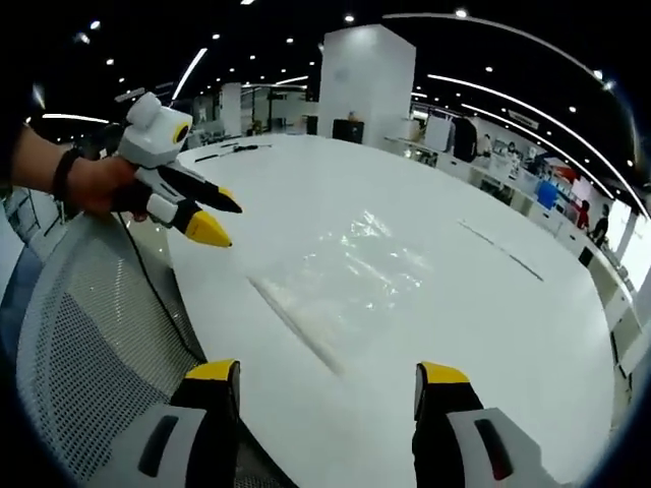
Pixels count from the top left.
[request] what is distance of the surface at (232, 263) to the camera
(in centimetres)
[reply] roughly 28.7 centimetres
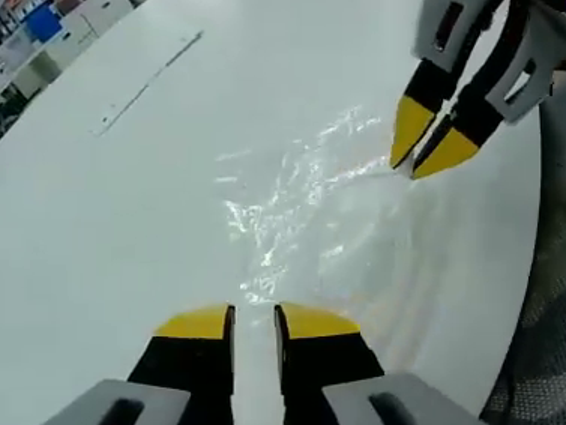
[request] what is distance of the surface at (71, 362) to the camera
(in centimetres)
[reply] roughly 24.2 centimetres
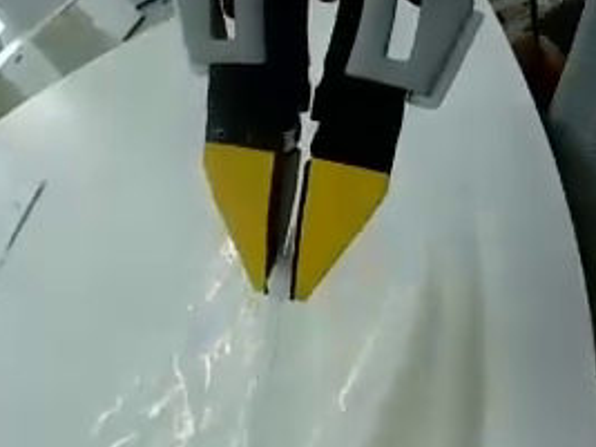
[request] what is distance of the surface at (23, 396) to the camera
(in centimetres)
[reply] roughly 31.9 centimetres
